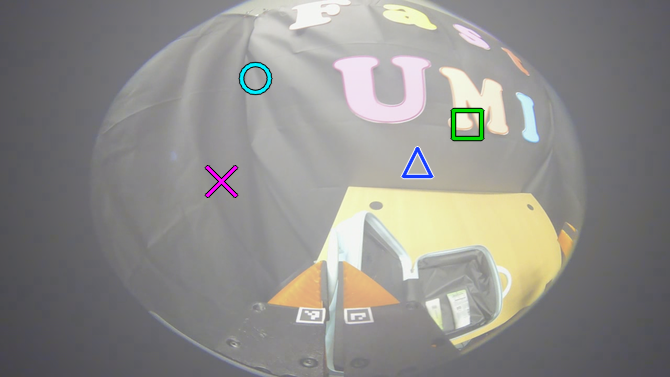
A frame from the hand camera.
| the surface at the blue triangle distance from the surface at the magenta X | 761 mm. |
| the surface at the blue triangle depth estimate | 609 mm. |
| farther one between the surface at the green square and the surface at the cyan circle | The surface at the cyan circle. |
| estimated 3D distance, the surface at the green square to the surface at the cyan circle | 883 mm. |
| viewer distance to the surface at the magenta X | 516 mm. |
